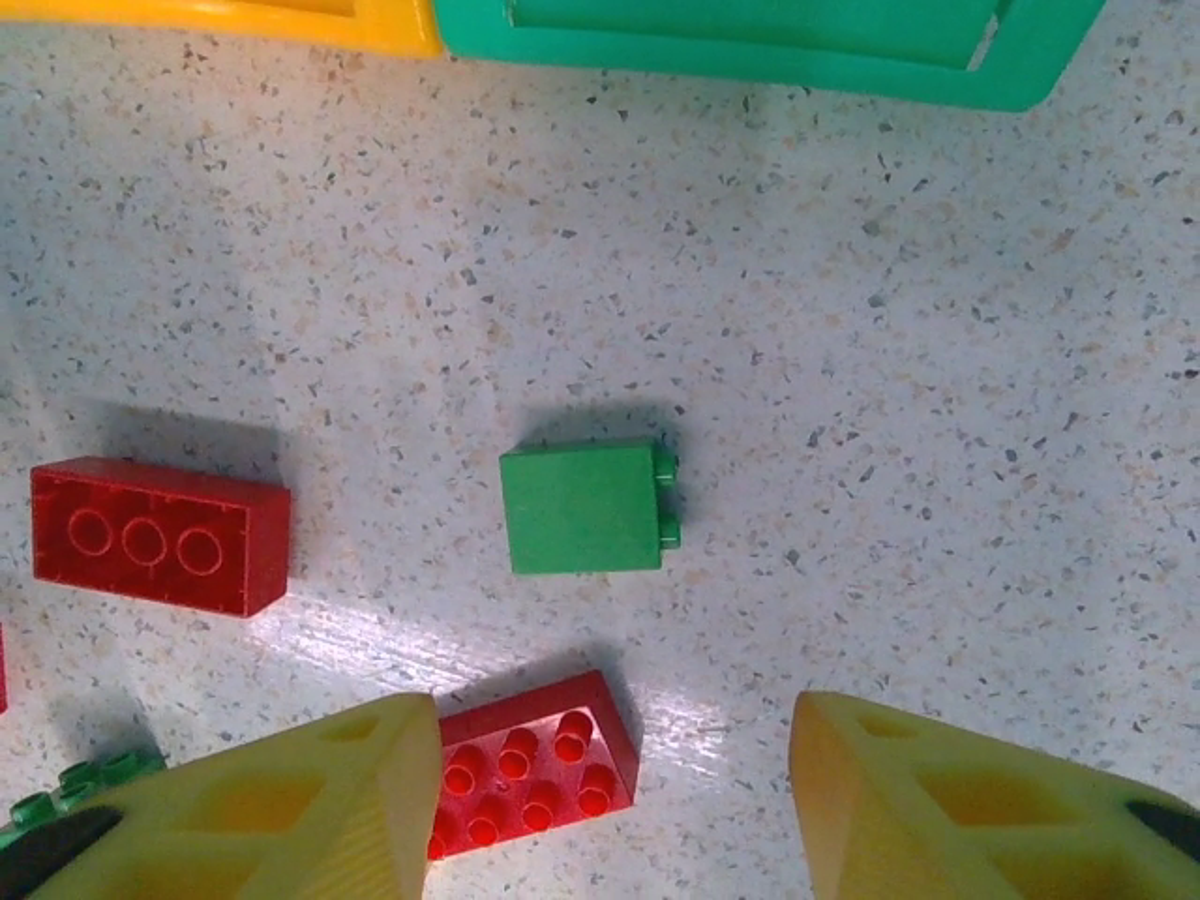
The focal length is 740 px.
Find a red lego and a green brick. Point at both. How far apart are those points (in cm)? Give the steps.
Red lego: pixel (152, 533), depth ≈ 19.4 cm
Green brick: pixel (582, 501), depth ≈ 18.2 cm
Difference across the image ≈ 11.5 cm
Depth difference = 19.4 - 18.2 = 1.2 cm
Total distance = sqrt(difference across the image^2 + depth difference^2) = sqrt(11.5^2 + 1.2^2) = 11.6 cm
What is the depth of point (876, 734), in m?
0.08
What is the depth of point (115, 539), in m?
0.20
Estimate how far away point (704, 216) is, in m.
0.18
